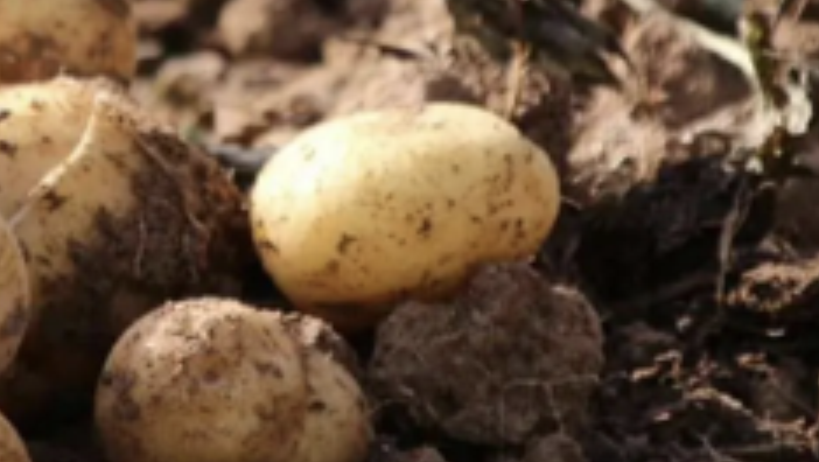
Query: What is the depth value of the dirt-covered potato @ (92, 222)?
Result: Approximately 73.2cm.
